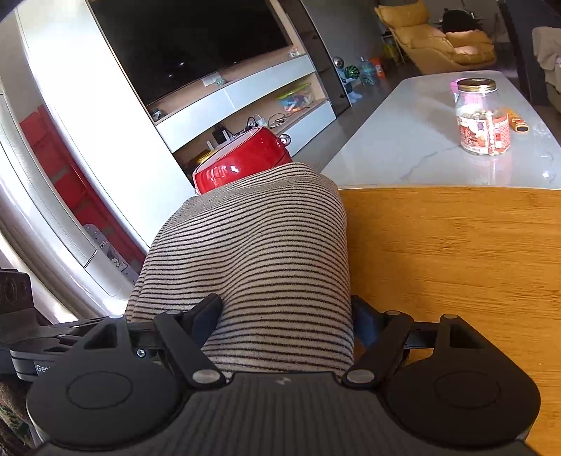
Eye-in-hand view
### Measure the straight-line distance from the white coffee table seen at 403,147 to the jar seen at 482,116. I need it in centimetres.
24.3cm

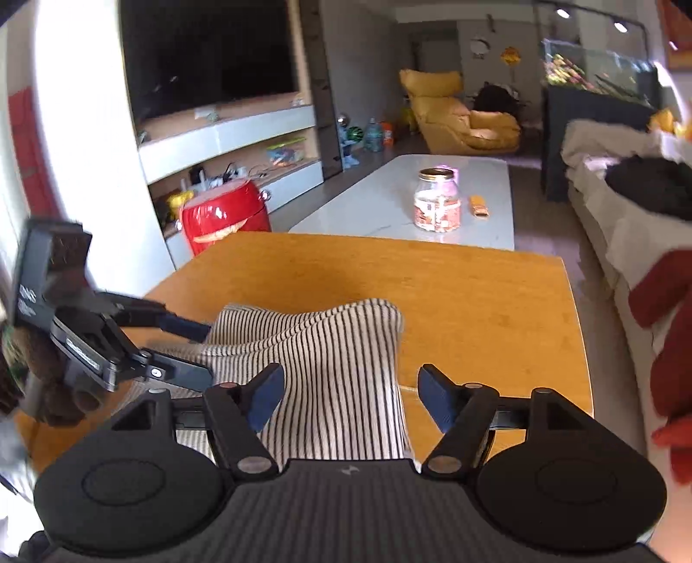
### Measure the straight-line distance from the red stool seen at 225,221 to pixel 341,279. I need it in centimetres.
53.9cm

